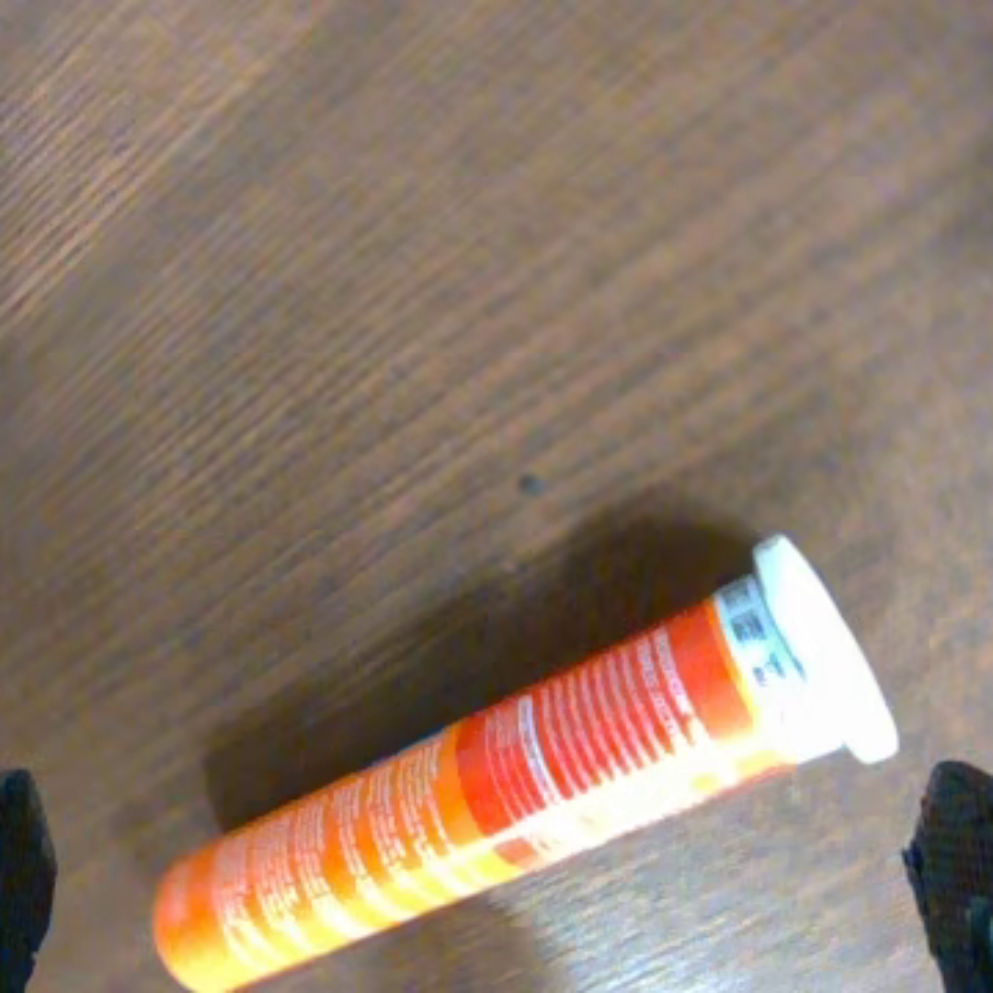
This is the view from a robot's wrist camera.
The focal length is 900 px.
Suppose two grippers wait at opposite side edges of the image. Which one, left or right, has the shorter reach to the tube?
right
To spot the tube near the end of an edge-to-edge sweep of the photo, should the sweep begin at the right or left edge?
left
